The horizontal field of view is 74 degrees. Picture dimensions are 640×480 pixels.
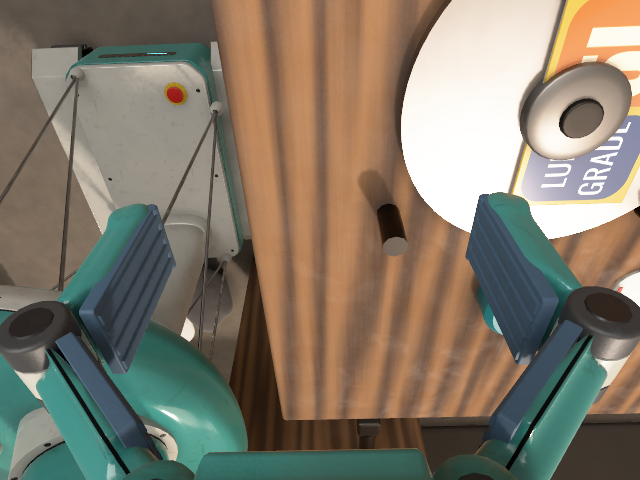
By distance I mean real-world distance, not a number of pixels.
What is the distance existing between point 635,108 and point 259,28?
286 mm

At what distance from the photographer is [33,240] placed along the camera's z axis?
142.5 centimetres

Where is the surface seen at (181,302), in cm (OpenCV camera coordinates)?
(-29.3, 13.2, 90.4)

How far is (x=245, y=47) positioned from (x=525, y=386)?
0.30 m

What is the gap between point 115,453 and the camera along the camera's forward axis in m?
0.07

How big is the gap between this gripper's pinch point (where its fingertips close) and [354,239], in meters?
0.29

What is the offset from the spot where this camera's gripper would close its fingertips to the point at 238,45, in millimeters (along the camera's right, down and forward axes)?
(-59, -138, 175)

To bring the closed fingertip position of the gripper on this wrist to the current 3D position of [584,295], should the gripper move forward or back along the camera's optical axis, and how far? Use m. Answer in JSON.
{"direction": "back", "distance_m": 0.044}

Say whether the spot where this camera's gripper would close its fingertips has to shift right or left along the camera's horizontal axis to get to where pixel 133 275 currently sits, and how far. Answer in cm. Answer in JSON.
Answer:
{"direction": "left", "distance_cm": 4.9}

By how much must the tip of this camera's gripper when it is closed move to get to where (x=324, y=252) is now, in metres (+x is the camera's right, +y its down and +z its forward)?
(0.005, 0.016, 0.299)

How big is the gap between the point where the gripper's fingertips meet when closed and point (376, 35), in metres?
0.23

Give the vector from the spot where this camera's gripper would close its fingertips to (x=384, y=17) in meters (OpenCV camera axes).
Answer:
(0.046, -0.153, 0.163)

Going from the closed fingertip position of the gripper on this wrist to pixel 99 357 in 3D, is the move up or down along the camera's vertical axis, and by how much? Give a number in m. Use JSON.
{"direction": "down", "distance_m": 0.034}

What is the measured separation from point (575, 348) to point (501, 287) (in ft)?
0.11

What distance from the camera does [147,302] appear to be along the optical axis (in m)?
0.12

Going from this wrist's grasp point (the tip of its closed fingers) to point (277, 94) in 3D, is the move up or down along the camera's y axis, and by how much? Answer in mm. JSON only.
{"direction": "up", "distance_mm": 110}

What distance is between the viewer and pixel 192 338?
5.733 feet

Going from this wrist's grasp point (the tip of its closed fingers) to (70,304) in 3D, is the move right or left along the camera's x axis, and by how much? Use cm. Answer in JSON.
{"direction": "left", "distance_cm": 5.7}

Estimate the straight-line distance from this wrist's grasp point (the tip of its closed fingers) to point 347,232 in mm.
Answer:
284

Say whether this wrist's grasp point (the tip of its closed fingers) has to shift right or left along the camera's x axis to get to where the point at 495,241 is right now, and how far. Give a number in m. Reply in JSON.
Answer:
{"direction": "right", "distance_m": 0.048}
